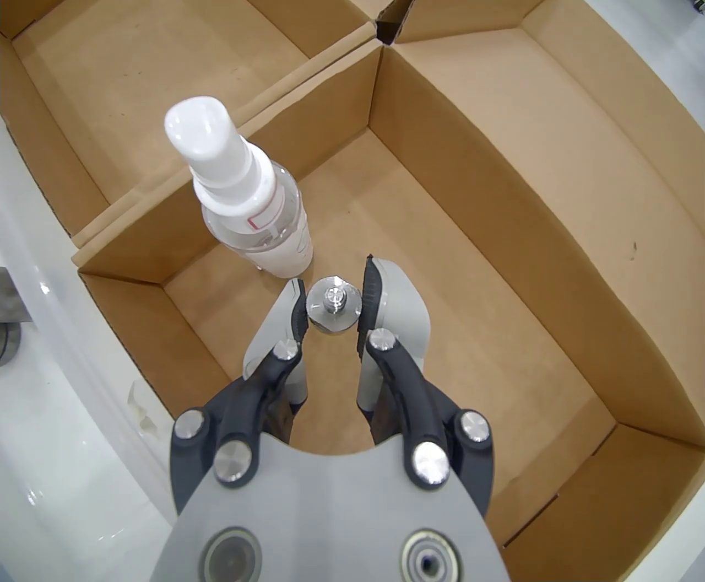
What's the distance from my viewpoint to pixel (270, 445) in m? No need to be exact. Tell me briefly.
The depth is 0.06 m.
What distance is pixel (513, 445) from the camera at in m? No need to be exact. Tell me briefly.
Approximately 0.19 m.
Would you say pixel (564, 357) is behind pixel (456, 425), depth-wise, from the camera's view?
yes
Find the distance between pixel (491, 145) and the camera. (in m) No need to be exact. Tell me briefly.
Maybe 0.14 m.
